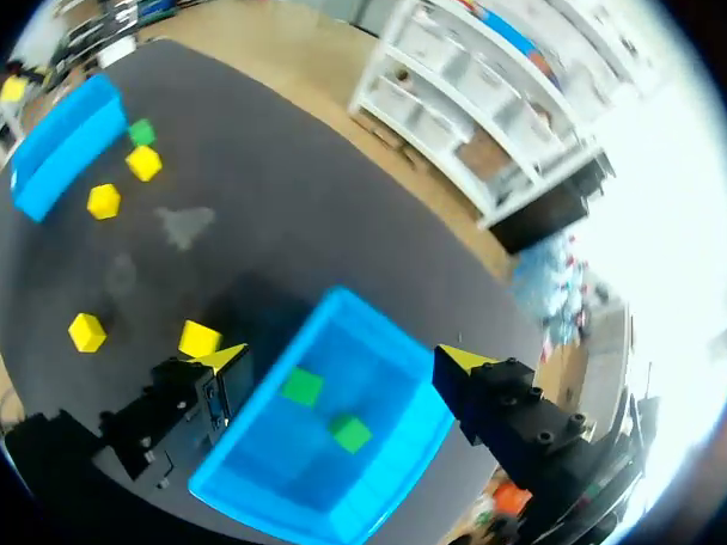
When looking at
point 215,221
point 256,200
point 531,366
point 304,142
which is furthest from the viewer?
point 531,366

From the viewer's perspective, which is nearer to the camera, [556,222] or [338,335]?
[338,335]

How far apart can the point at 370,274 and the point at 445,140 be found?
123.8 cm

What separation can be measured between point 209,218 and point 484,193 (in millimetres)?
1485

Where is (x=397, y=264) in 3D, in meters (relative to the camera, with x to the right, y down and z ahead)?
(0.042, -0.009, 0.311)

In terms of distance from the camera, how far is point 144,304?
7.44 inches

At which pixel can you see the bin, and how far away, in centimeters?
(379,340), 22.8 centimeters

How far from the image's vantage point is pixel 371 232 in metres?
0.310

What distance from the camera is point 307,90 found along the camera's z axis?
132.0 cm

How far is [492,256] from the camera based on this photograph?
1439mm

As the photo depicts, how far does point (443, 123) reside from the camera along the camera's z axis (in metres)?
1.119

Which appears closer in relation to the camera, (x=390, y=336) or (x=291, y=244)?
(x=390, y=336)

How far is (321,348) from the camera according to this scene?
245mm

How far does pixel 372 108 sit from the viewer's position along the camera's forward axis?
126.8 centimetres

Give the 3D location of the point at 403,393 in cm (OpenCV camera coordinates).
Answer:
(4.6, 13.8, 26.2)

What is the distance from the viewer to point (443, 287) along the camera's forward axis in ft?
1.077

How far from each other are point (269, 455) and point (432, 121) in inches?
57.39

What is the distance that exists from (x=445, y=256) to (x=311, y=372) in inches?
9.20
